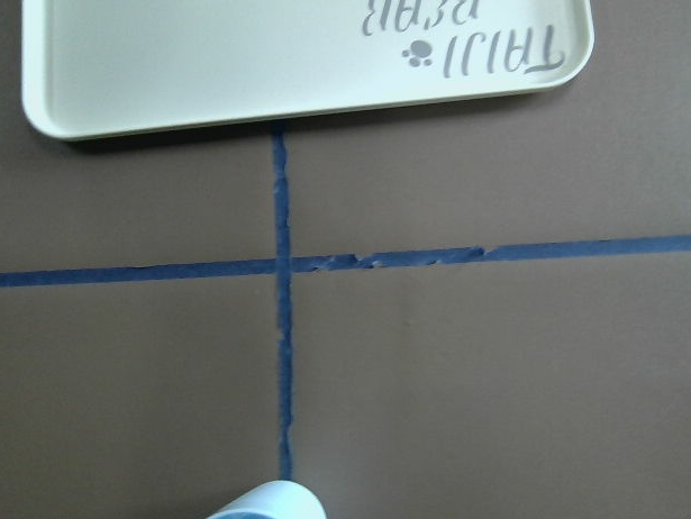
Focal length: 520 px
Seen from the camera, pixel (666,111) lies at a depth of 33.3cm.
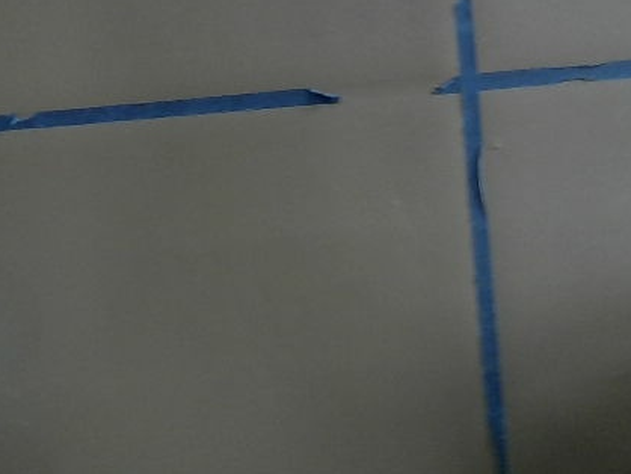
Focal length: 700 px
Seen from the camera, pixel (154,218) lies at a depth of 41.4cm.
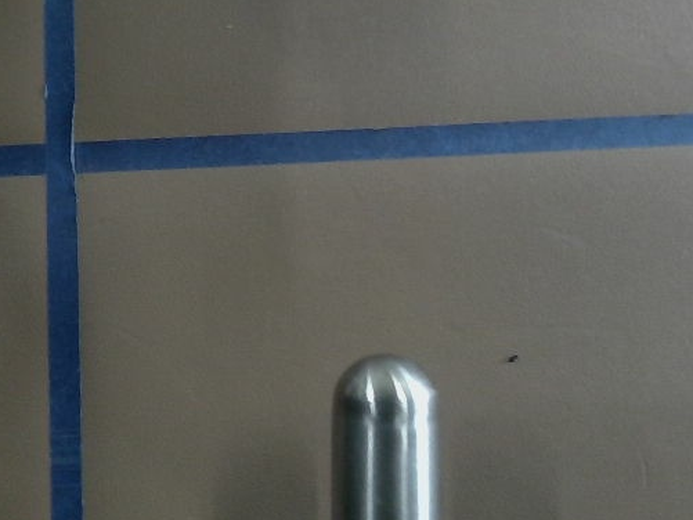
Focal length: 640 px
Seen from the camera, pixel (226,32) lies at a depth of 19.8cm.
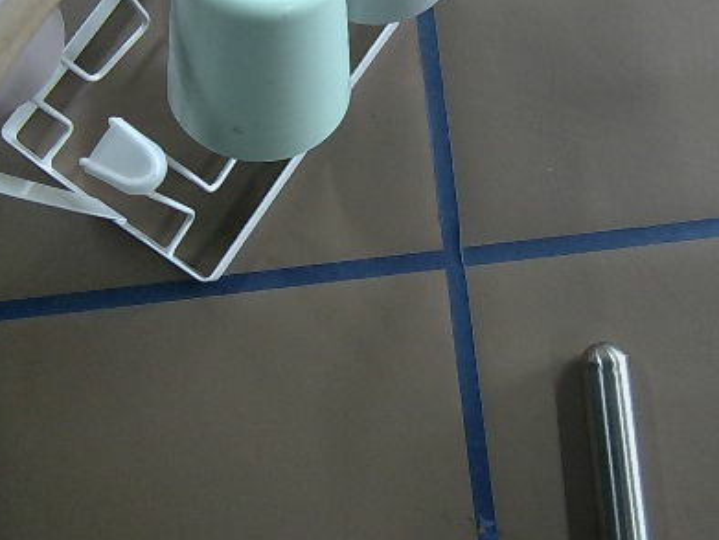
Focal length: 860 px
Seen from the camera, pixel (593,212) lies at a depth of 42.6cm.
